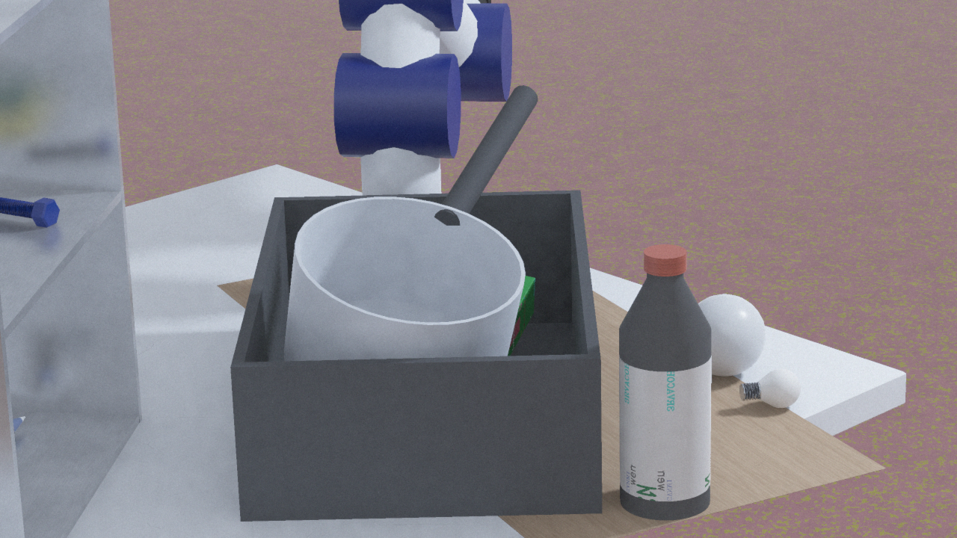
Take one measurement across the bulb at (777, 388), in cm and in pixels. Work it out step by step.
True size ≈ 4.7 cm
Opposite edges: (739, 388), (800, 388)
Size in the image = 800 - 739 = 61 px
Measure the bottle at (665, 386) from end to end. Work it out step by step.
True size ≈ 19.9 cm
Opposite edges: (665, 244), (665, 520)
Size in the image = 520 - 244 = 276 px
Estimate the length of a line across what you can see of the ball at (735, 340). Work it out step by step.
True size ≈ 6.4 cm
Opposite edges: (727, 294), (742, 372)
Size in the image = sqrt((742 - 727)^2 + (372 - 294)^2) = 79 px
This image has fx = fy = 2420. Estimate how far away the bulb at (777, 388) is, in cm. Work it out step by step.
Depth = focal length * true size / size in the image = 2420 * 4.7 / 61 = 186.5 cm
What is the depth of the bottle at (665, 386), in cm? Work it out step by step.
Depth = focal length * true size / size in the image = 2420 * 19.9 / 276 = 174.5 cm
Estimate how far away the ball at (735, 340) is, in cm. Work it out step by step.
Depth = focal length * true size / size in the image = 2420 * 6.4 / 79 = 196.1 cm
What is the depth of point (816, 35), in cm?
644.0
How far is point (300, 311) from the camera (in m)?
1.750
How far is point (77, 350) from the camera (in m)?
1.898
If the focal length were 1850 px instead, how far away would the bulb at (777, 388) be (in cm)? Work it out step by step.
Depth = focal length * true size / size in the image = 1850 * 4.7 / 61 = 142.5 cm
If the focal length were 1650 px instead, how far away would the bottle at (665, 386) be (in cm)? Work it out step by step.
Depth = focal length * true size / size in the image = 1650 * 19.9 / 276 = 119.0 cm
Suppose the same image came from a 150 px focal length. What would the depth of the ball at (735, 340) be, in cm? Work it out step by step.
Depth = focal length * true size / size in the image = 150 * 6.4 / 79 = 12.2 cm
